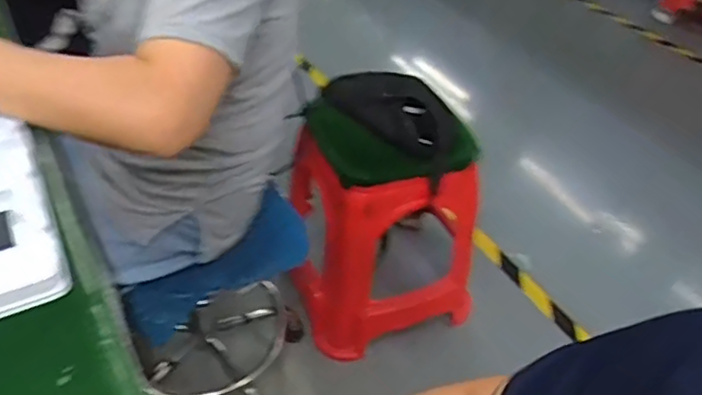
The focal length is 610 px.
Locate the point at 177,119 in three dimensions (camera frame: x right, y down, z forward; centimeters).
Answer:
(-16.0, -7.2, 55.8)

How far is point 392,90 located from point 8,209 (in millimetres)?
704

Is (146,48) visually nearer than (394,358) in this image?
Yes

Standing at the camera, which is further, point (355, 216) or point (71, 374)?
point (355, 216)

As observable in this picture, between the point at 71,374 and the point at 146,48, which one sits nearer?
the point at 71,374

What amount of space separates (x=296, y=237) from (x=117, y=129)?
1.478 ft

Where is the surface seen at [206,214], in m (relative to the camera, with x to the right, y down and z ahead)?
(-0.197, 0.023, 0.828)

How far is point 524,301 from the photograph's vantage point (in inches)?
51.89

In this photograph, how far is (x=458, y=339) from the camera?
123.8 cm

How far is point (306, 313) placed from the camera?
4.211ft

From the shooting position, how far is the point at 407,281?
55.75 inches

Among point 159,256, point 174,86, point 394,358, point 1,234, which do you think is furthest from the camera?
point 394,358

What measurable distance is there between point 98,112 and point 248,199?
0.341 meters

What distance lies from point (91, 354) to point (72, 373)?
17 mm

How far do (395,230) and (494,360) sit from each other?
1.146ft

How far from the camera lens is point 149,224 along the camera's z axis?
79.7 cm

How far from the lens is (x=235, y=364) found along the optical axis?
1153 mm

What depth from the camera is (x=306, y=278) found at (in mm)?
1221

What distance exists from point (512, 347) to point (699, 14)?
119.2cm

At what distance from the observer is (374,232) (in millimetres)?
1067

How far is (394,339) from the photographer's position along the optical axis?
1.224 m

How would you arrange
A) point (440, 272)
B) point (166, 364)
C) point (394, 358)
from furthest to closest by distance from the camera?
point (440, 272)
point (394, 358)
point (166, 364)

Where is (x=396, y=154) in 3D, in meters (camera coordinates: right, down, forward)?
(0.076, -0.071, 1.007)
